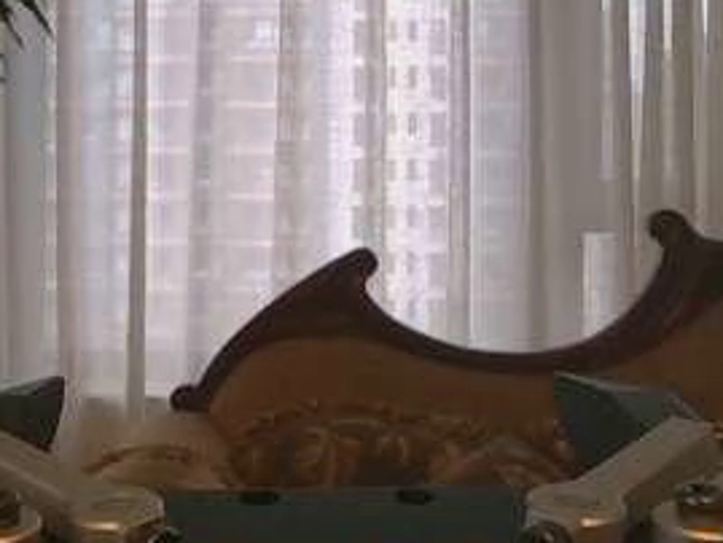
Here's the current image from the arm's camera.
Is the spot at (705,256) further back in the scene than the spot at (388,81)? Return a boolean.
False
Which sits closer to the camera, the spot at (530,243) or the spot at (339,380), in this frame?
spot at (339,380)
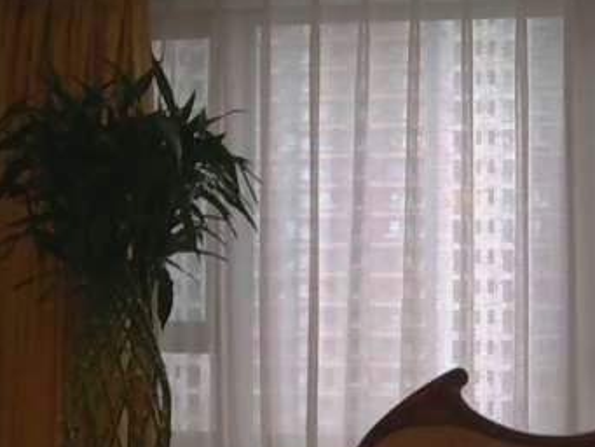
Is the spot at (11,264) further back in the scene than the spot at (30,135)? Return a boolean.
True
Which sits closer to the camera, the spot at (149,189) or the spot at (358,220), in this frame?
spot at (149,189)
